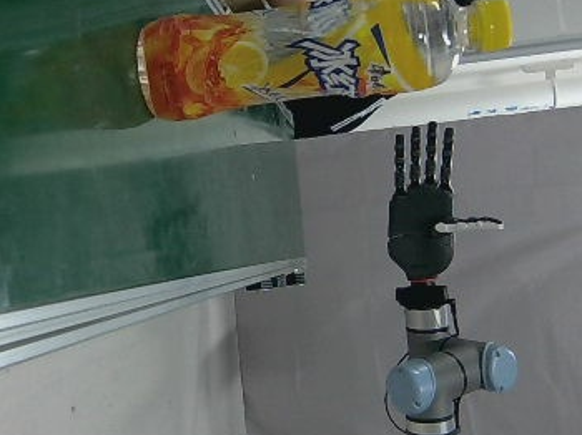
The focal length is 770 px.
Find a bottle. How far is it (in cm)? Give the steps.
Pixel: (389, 39)
Edges: (319, 0), (330, 94)
Span in the image = √((330 - 319)² + (94 - 0)²) = 95 px
Real span ≈ 5.9 cm
Depth = focal length × real span / span in the image = 770 × 5.9 / 95 = 47.8 cm
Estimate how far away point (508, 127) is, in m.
1.667
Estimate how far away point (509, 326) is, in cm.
162.6
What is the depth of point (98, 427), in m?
0.881
